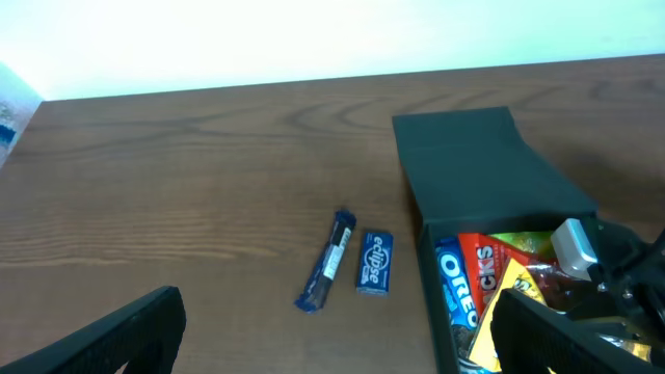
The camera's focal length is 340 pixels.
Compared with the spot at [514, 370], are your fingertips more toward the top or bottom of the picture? top
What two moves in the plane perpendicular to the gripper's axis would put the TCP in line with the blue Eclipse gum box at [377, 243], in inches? 2.2 inches right, 7.5 inches down
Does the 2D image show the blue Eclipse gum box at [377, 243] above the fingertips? yes
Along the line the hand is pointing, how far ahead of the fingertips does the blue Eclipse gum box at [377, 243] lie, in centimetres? 29.7 centimetres
